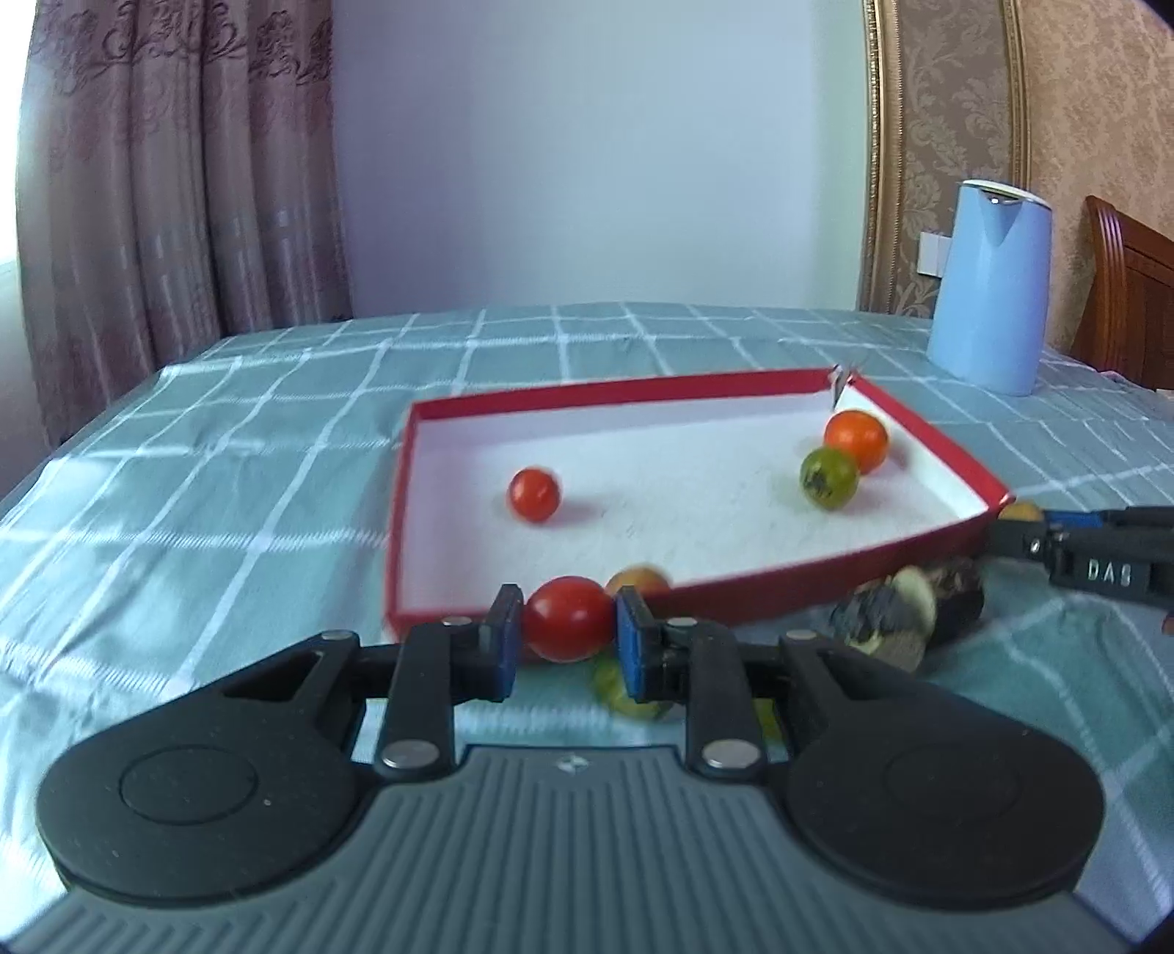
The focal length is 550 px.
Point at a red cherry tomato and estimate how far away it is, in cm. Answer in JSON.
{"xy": [567, 618], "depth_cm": 14.0}
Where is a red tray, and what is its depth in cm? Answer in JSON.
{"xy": [397, 544], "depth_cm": 21.7}
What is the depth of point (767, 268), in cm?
108.8
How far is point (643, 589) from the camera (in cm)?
19.3
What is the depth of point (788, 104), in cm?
90.0
